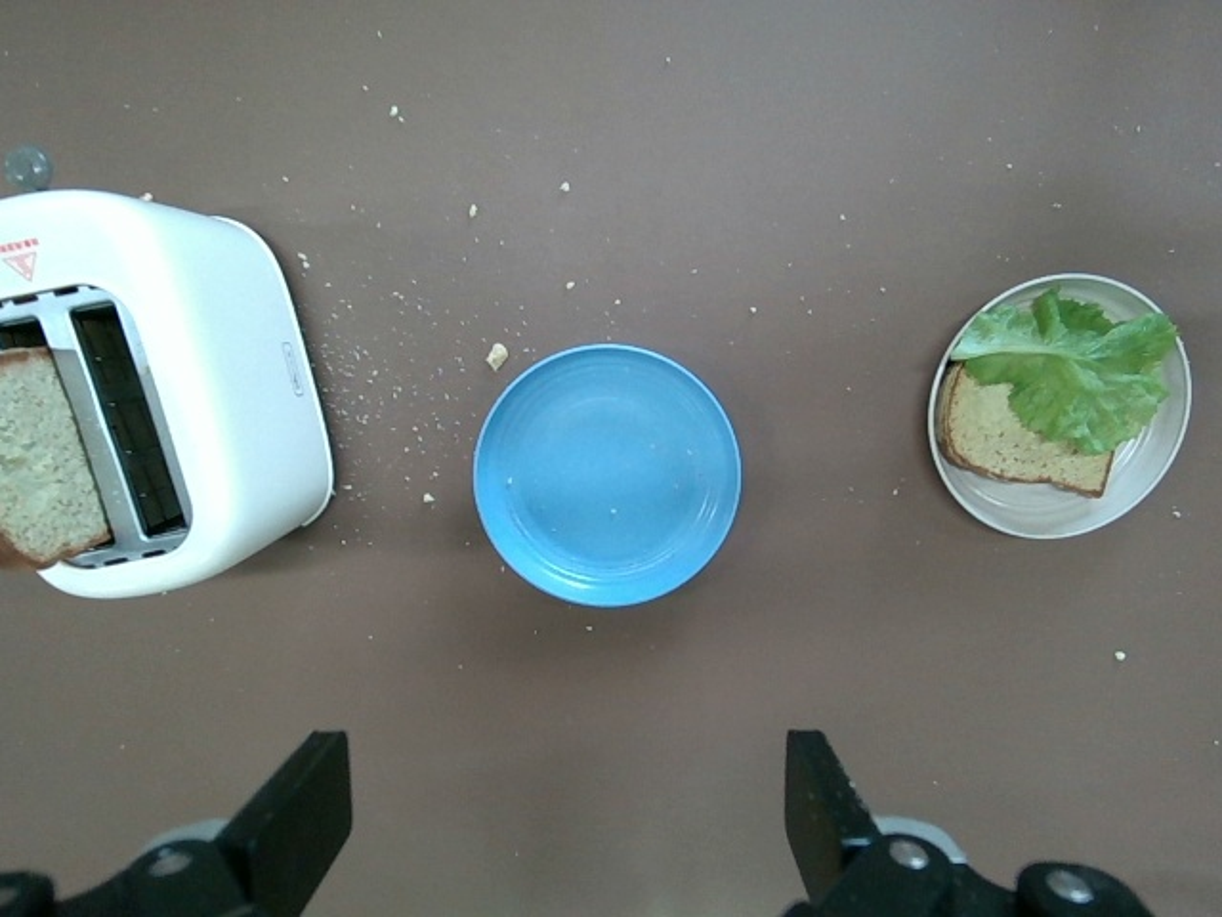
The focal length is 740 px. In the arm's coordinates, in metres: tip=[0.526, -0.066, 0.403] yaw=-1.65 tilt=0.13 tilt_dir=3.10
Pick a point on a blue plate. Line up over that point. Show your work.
Blue plate: pixel (608, 467)
Spot straight below the gripper: (601, 435)
Error right in the image: about 0.005 m
Error up in the image: about -0.025 m
Image right, in the arm's axes = (cos(yaw), sin(yaw)) = (cos(-1.65), sin(-1.65)) = (-0.079, -0.997)
Image up, in the arm's axes = (-sin(yaw), cos(yaw)) = (0.997, -0.079)
Move = error right * image right + error up * image up = 0.005 * (-0.079, -0.997) + (-0.025) * (0.997, -0.079) = (-0.025, -0.003) m
Goal = tip + move = (0.526, -0.066) + (-0.025, -0.003) = (0.501, -0.069) m
Length of the move = sqrt((-0.025)^2 + (-0.003)^2) = 0.025 m
Already lined up (within 0.02 m)? 0.025 >= 0.02, so no
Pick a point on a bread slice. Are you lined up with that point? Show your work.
Bread slice: pixel (52, 516)
Spot straight below the gripper: (601, 435)
Error right in the image: about -0.278 m
Error up in the image: about -0.004 m
Image right, in the arm's axes = (cos(yaw), sin(yaw)) = (cos(-1.65), sin(-1.65)) = (-0.079, -0.997)
Image up, in the arm's axes = (-sin(yaw), cos(yaw)) = (0.997, -0.079)
Move = error right * image right + error up * image up = -0.278 * (-0.079, -0.997) + (-0.004) * (0.997, -0.079) = (0.018, 0.277) m
Goal = tip + move = (0.526, -0.066) + (0.018, 0.277) = (0.544, 0.211) m
Length of the move = sqrt(0.018^2 + 0.277^2) = 0.278 m
Lined up (within 0.02 m)? 0.278 >= 0.02, so no
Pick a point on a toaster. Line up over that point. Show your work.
Toaster: pixel (159, 304)
Spot straight below the gripper: (601, 435)
Error right in the image: about -0.228 m
Error up in the image: about 0.101 m
Image right, in the arm's axes = (cos(yaw), sin(yaw)) = (cos(-1.65), sin(-1.65)) = (-0.079, -0.997)
Image up, in the arm's axes = (-sin(yaw), cos(yaw)) = (0.997, -0.079)
Move = error right * image right + error up * image up = -0.228 * (-0.079, -0.997) + 0.101 * (0.997, -0.079) = (0.119, 0.219) m
Goal = tip + move = (0.526, -0.066) + (0.119, 0.219) = (0.645, 0.153) m
Length of the move = sqrt(0.119^2 + 0.219^2) = 0.249 m
Already lined up (within 0.02 m)? 0.249 >= 0.02, so no
